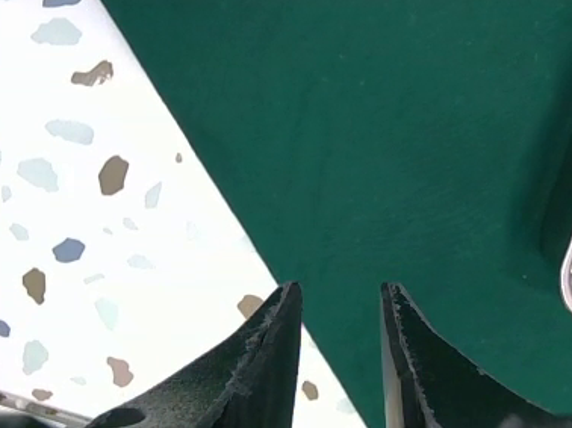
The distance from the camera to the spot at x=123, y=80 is 10.9 in.
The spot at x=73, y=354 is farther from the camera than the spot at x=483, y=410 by 10.0 in.
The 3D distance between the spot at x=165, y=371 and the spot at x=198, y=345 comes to 0.9 in.
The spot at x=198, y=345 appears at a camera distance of 12.7 in.
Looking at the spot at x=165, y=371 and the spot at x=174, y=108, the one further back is the spot at x=165, y=371.
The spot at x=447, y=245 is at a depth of 11.7 in.
